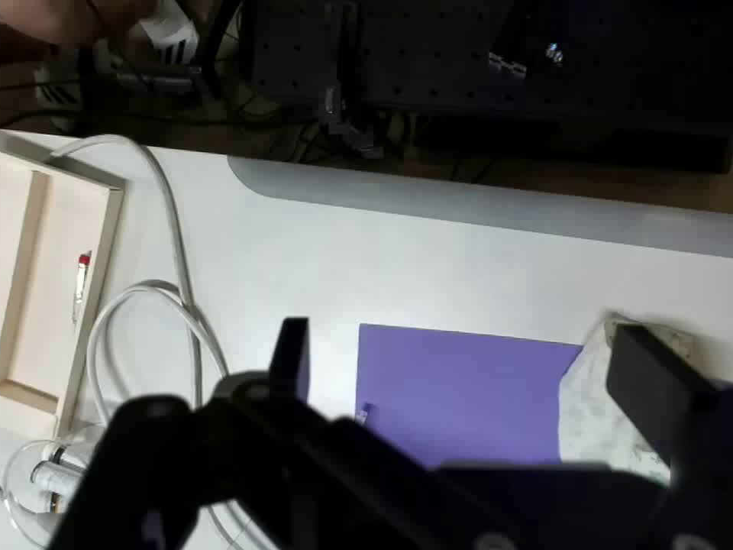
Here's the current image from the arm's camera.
depth margin the surface at 507,96 over the surface at 202,443 (cm): 37.7
depth of the wooden tray (cm): 60.1
